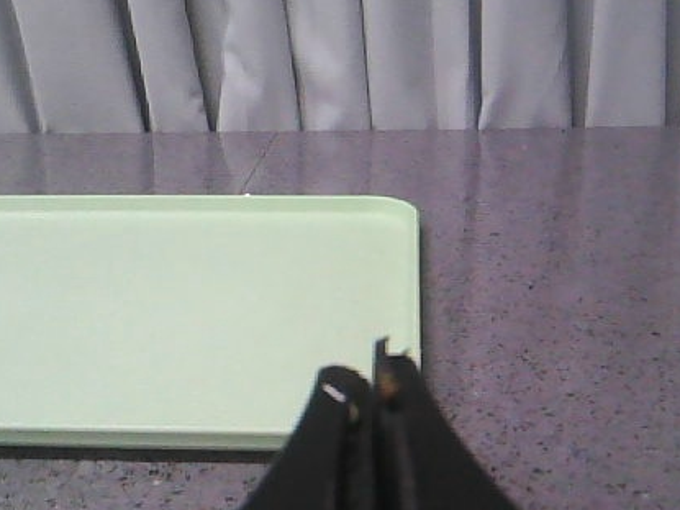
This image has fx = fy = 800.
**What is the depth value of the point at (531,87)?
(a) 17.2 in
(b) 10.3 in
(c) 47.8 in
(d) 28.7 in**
(d)

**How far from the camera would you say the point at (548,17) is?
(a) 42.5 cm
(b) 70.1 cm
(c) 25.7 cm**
(b)

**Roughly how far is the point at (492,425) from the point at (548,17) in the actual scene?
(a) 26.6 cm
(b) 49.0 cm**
(b)

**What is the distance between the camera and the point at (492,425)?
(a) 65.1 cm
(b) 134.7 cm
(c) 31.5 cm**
(c)

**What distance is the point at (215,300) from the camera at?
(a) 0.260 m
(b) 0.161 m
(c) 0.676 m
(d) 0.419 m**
(d)

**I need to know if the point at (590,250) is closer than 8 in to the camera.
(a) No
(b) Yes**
(a)

